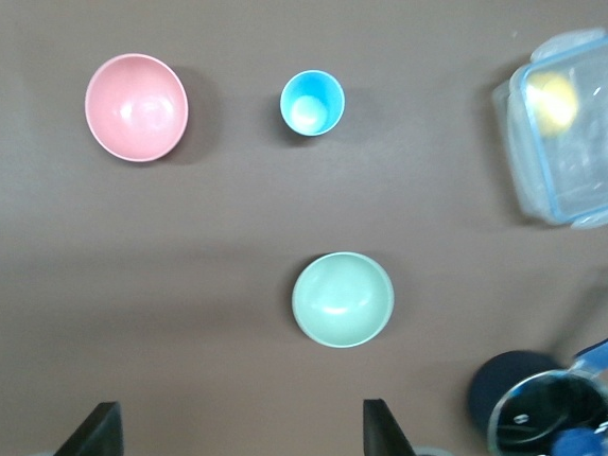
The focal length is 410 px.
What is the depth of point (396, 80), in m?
0.565
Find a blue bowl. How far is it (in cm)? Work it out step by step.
Location: (312, 98)
Edge pixels: (312, 70), (312, 135)
Apparent size = 135 - 70 = 65 px
Actual size ≈ 8.6 cm
Distance from the camera = focal length * actual size / apparent size = 410 * 8.6 / 65 = 54.2 cm
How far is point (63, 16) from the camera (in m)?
0.564
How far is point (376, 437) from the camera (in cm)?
13.0
